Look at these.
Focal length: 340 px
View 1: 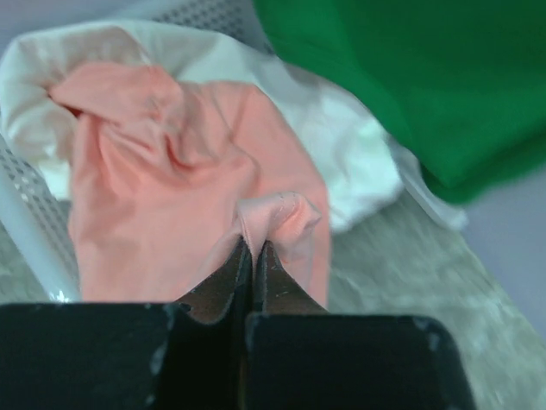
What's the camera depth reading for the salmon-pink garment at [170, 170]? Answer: 11.7 in
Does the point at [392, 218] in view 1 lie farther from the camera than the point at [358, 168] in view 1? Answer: Yes
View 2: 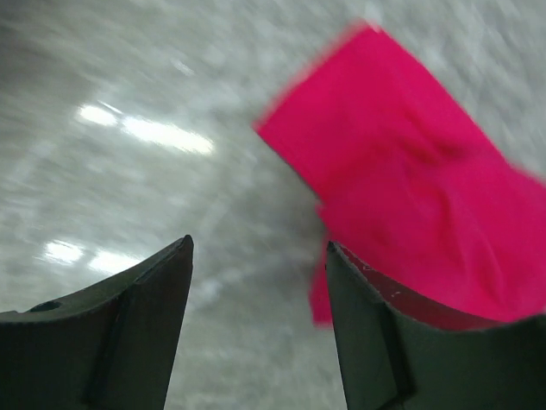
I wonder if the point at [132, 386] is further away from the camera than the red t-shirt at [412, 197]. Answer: No
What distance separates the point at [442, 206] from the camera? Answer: 9.8 in
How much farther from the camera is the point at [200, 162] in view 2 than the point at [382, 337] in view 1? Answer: 9.5 in
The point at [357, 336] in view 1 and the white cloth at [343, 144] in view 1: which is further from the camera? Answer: The white cloth at [343, 144] in view 1
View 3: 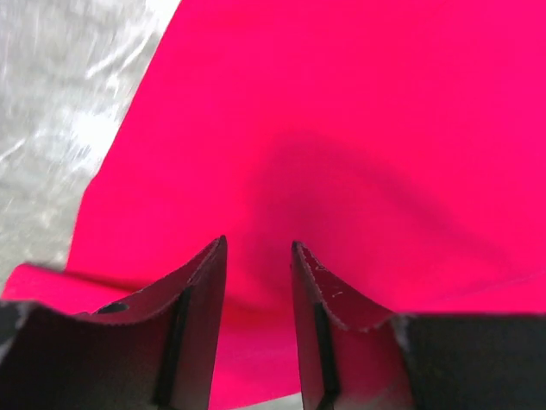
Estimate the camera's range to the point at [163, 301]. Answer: 3.1 in
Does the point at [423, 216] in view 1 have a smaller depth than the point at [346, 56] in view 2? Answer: No
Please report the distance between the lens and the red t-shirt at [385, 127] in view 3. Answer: 7.3 in
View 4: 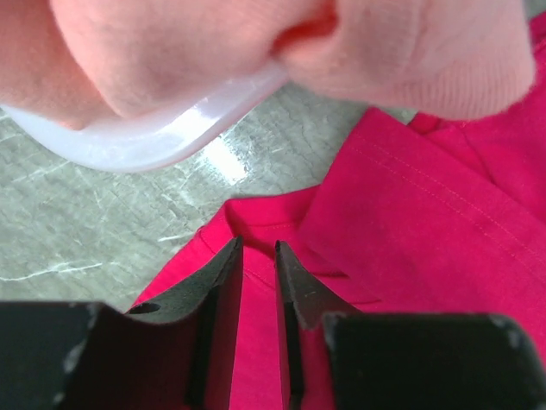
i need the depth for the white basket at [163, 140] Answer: 3.2 in
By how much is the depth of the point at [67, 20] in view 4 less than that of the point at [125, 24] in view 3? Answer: 4.5 in
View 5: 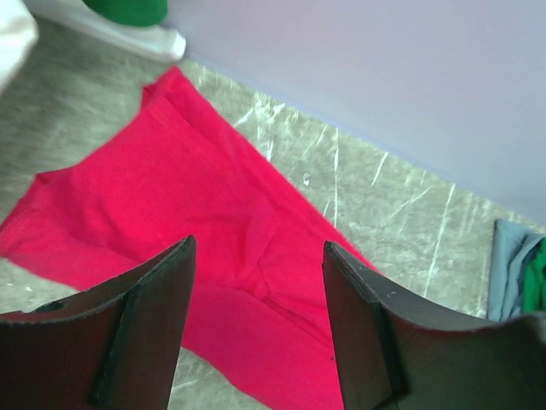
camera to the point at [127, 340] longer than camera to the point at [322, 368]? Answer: No
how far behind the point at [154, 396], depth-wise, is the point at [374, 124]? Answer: 13.9 in
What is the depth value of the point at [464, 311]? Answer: 20.3 in
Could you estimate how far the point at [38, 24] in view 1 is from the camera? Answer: 11.1 in
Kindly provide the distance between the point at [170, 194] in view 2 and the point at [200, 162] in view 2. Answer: 1.4 in
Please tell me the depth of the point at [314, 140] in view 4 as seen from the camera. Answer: 7.2 in
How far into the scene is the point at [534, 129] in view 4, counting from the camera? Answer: 6.2 in
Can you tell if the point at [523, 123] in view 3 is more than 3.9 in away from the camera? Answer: Yes
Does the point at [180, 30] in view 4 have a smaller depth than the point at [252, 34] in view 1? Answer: Yes
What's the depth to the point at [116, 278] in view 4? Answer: 9.1 in
